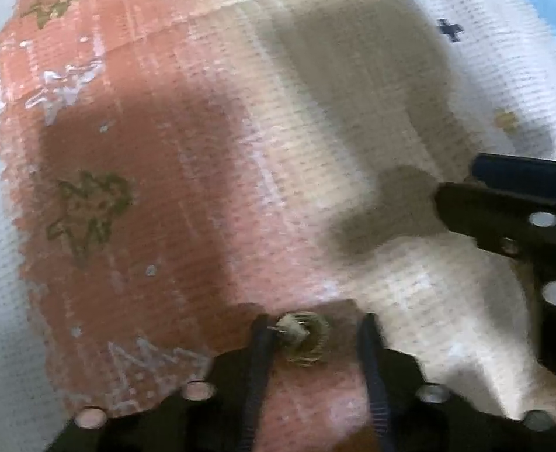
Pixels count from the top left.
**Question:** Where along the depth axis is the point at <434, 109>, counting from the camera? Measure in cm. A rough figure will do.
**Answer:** 14

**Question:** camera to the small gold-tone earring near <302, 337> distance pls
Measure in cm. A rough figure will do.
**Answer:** 12

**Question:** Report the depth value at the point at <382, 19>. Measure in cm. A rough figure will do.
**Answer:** 15

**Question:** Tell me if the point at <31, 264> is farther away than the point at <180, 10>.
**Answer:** No.

